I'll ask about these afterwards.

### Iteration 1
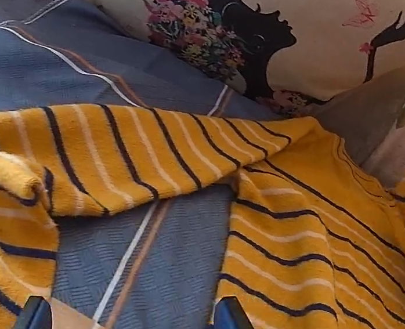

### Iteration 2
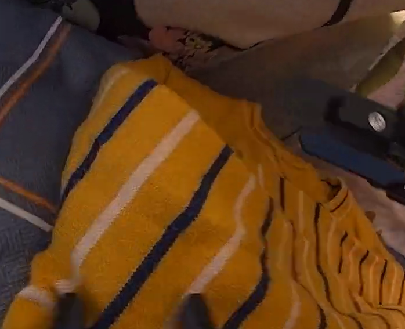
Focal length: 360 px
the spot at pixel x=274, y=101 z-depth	35.1 cm.
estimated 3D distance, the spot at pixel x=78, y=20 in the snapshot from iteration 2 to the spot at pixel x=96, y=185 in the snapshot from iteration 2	13.6 cm.
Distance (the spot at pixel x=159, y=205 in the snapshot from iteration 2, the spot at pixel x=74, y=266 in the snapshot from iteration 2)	3.6 cm.
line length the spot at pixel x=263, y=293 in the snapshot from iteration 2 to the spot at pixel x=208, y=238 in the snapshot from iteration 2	3.2 cm.
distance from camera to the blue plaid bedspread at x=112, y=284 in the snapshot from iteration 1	18.3 cm.
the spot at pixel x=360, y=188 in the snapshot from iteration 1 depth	41.0 cm.
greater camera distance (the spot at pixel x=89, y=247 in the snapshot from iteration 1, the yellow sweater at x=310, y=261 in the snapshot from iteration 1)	The yellow sweater at x=310, y=261 in the snapshot from iteration 1.
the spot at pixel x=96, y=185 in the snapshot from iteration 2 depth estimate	12.4 cm.
